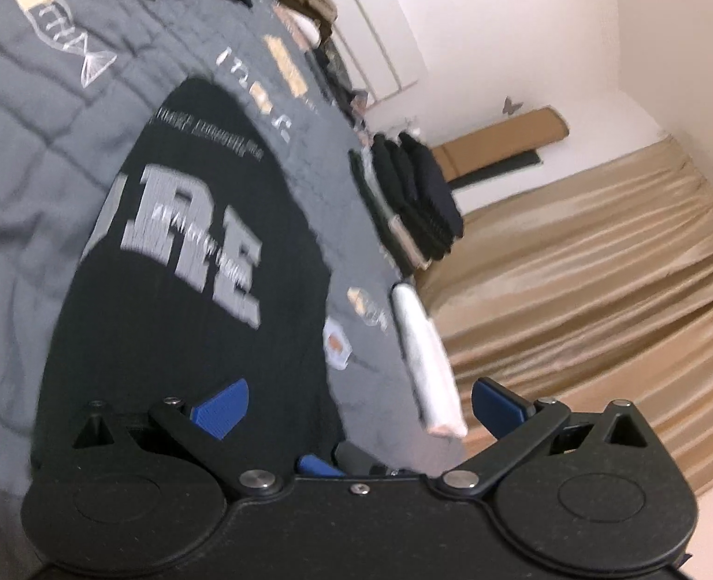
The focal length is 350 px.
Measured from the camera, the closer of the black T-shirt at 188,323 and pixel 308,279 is the black T-shirt at 188,323.
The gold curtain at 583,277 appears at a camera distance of 1.42 m.
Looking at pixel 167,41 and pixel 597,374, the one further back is pixel 597,374.
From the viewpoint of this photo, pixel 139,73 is 0.21 m away.
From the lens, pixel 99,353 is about 0.11 m away.
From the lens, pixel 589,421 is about 0.08 m away.
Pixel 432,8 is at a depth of 1.37 m.
